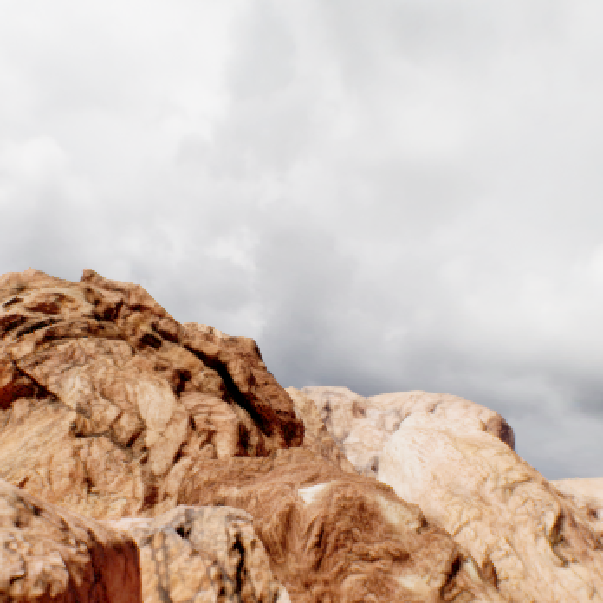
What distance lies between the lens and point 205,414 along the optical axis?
42868 millimetres

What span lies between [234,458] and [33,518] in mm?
33003

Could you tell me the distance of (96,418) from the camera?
120 feet

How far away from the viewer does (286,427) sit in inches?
2123

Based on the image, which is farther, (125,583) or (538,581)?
(538,581)

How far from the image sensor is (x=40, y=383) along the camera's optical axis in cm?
3744

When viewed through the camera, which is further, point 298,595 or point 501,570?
point 501,570

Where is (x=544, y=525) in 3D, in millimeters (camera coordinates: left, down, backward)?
(-14334, 13586, -33793)

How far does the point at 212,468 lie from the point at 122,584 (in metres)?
29.4

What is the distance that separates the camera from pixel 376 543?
28.3m

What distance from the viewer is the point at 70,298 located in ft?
141

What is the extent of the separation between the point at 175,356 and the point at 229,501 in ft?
58.4

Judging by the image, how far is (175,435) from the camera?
1549 inches

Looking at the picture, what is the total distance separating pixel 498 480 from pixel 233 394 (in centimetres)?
2353

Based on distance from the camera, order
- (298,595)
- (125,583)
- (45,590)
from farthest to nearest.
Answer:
(298,595), (125,583), (45,590)

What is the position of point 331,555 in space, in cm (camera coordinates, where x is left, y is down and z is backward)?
(-143, 1292, -2744)

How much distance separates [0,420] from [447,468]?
30.9 metres

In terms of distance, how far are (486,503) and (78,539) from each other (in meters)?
31.7

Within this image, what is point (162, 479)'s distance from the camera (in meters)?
36.8

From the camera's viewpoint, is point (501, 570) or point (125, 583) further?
point (501, 570)

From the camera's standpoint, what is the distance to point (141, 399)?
39438 mm

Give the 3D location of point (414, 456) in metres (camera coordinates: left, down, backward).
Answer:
(-7.90, 11.28, -39.80)

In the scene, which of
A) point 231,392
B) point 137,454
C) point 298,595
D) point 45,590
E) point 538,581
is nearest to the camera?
point 45,590
